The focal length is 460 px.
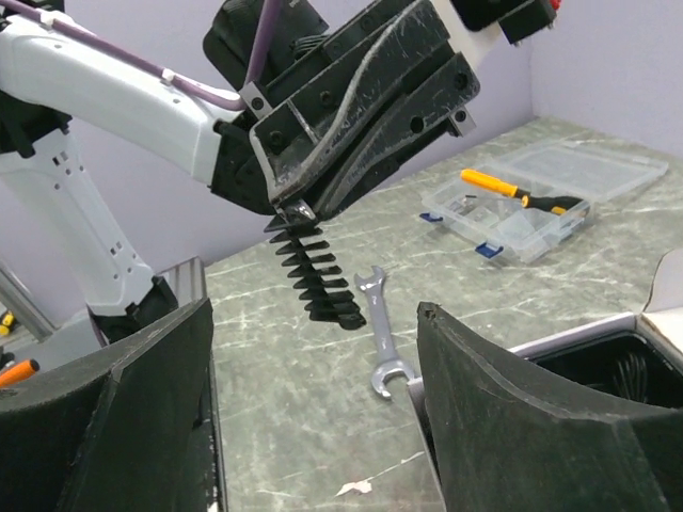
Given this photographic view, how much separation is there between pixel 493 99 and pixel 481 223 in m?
0.373

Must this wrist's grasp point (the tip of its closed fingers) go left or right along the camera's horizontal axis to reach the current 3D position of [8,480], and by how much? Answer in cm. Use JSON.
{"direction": "left", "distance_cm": 3.2}

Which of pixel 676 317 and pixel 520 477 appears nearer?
pixel 520 477

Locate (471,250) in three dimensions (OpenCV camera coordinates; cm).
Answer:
(17.6, -0.8, 63.5)

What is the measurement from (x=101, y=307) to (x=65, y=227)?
0.100 meters

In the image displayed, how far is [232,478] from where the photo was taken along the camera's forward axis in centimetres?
46.3

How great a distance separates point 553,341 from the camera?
401 mm

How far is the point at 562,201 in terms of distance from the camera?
58.6 centimetres

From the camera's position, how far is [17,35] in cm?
32.0

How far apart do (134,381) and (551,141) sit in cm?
84.0

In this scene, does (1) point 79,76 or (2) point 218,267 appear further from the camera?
(2) point 218,267

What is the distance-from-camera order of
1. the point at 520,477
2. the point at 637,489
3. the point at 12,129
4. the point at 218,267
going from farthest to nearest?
the point at 218,267 > the point at 12,129 > the point at 520,477 > the point at 637,489

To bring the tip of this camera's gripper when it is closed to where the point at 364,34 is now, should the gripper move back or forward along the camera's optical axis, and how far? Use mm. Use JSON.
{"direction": "forward", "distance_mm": 64}

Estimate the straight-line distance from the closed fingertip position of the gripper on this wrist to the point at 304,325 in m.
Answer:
0.474

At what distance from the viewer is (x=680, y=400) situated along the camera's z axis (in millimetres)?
349

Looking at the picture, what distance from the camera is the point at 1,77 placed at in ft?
1.112

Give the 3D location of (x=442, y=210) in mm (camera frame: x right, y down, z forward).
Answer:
(146, -66, 677)

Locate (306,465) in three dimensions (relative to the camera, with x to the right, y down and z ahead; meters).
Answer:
(-0.034, 0.204, 0.449)

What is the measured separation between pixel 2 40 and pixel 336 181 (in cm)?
31.5

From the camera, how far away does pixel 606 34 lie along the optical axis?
2.238 ft

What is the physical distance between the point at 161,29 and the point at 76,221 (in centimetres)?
36.9

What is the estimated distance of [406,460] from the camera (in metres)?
0.423

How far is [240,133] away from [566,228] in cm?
42.5

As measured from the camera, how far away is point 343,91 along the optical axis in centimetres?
21.5

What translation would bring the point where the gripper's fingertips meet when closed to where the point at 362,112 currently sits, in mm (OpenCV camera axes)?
(18, -75, 34)

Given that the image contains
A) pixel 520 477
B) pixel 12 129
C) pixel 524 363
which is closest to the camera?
pixel 520 477

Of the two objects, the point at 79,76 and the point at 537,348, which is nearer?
the point at 79,76
